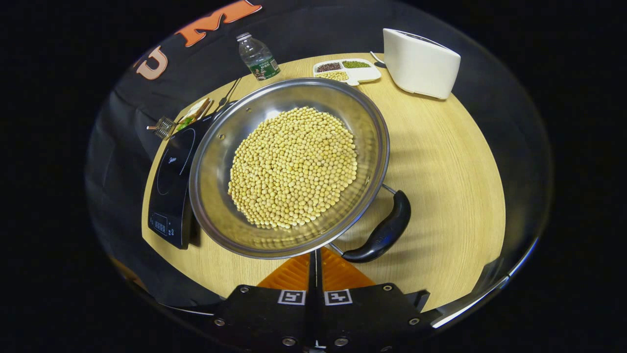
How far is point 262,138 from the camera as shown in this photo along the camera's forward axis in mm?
229

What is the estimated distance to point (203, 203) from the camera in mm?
179

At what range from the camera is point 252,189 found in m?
0.21

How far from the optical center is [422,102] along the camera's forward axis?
220 mm

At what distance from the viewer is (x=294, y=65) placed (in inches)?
15.41

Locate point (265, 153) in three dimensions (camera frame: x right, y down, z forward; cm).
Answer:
(-7.3, -4.5, 22.0)

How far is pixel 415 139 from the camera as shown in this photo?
0.20m

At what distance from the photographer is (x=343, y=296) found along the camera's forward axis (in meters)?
0.06

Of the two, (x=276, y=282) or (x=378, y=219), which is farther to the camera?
(x=378, y=219)

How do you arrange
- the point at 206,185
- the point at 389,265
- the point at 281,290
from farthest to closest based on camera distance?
the point at 206,185 → the point at 389,265 → the point at 281,290

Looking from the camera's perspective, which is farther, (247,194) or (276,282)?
(247,194)

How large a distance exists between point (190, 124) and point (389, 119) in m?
0.46

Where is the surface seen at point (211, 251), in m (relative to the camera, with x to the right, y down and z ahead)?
(-0.187, 0.148, 0.211)

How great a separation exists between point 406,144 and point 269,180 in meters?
0.21

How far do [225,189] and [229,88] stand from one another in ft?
1.67

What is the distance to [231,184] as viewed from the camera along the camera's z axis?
215mm

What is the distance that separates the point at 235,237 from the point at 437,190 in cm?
26.6

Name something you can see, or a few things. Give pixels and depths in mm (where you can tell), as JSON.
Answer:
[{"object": "pot", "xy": [289, 166], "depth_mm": 205}, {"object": "cooktop", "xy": [171, 186]}, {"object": "table", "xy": [441, 162], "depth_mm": 175}]
